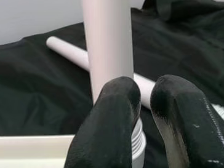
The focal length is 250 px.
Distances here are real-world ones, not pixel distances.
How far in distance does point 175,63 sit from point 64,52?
197 millimetres

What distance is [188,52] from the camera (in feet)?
1.51

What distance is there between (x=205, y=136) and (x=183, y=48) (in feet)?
1.42

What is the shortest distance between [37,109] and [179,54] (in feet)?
0.88

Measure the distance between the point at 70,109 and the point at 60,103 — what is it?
0.02 metres

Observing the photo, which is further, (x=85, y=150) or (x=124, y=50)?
(x=124, y=50)

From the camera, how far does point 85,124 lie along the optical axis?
0.229 feet

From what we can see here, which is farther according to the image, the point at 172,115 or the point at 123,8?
the point at 123,8

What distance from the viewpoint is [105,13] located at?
0.601 feet

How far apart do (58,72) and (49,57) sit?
5.9 cm

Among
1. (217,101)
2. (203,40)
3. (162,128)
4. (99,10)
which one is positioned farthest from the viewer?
(203,40)

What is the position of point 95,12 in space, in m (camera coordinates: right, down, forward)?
(-0.012, -0.053, 0.184)

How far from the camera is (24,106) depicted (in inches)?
14.02

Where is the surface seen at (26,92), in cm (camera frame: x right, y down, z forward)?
(-12.8, 1.2, 38.3)

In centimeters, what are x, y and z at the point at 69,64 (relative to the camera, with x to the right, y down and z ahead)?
(-7.4, -3.4, 44.3)

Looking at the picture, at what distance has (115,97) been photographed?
0.260ft

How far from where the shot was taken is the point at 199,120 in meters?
0.06

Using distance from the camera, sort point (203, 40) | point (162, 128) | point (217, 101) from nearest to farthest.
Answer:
1. point (162, 128)
2. point (217, 101)
3. point (203, 40)

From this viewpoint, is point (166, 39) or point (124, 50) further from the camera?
point (166, 39)

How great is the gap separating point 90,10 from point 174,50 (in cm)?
31.4

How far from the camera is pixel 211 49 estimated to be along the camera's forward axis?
1.526ft

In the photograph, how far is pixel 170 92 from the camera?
0.08 meters

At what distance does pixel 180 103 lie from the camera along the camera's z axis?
0.07 m
